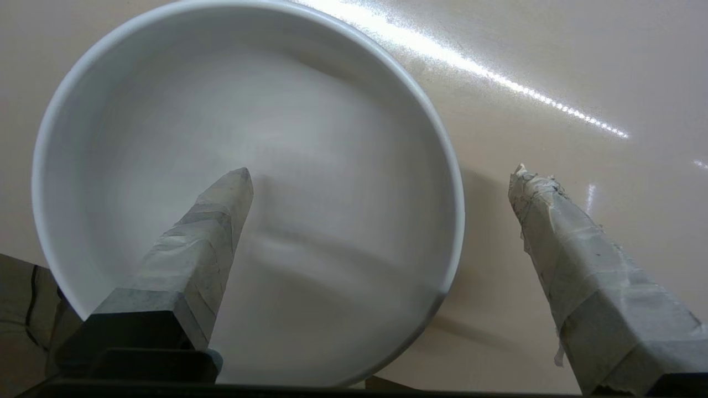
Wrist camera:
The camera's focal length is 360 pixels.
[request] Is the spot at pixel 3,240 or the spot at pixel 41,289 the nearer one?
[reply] the spot at pixel 3,240
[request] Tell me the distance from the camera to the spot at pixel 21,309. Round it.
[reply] 1.2 m
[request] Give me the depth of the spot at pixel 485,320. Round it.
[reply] 0.2 m
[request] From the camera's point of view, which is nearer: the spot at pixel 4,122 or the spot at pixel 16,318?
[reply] the spot at pixel 4,122
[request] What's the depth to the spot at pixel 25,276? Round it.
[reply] 1.2 m
